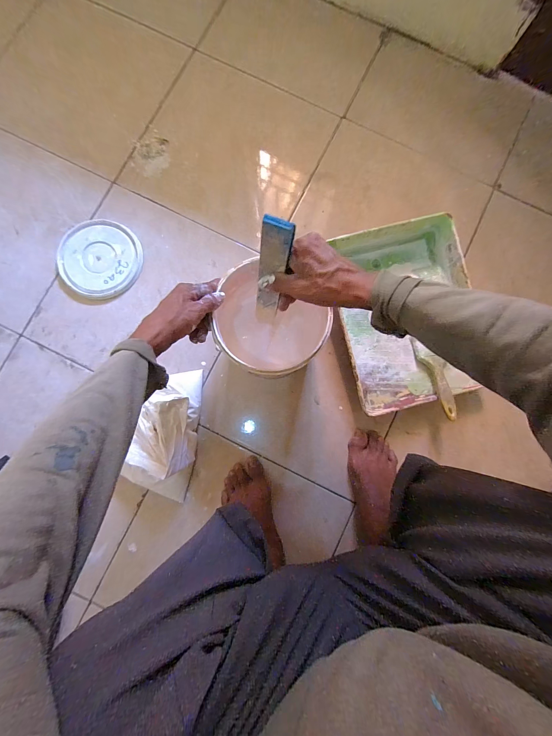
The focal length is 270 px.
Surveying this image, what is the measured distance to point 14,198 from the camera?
1.985 feet

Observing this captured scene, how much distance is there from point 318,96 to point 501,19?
1.385ft

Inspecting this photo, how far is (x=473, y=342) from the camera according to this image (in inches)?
9.47

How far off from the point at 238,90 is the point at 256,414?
76.5 centimetres

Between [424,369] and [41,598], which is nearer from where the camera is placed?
[41,598]

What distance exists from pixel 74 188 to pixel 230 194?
13.91 inches

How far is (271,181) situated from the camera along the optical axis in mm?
621

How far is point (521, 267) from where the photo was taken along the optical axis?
0.615m

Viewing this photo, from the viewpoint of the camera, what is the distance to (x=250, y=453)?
56.4 cm

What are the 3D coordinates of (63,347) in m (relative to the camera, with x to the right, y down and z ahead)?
(-0.457, -0.045, 0.578)

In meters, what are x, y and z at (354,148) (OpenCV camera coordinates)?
(0.189, -0.526, 0.646)

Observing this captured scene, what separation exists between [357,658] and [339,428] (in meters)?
0.364

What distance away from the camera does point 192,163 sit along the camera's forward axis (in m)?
0.622

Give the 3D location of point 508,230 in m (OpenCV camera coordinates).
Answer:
(0.551, -0.327, 0.638)

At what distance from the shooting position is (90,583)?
533 millimetres

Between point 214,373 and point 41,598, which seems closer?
point 41,598

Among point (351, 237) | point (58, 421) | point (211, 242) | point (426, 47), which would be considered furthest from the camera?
point (426, 47)

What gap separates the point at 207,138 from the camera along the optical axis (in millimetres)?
621

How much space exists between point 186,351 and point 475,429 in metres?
0.617

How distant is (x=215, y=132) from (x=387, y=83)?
0.454 meters

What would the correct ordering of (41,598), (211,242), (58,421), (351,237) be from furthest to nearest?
(211,242), (351,237), (58,421), (41,598)

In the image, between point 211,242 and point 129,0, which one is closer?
point 211,242

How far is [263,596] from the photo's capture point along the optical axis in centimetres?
31.5
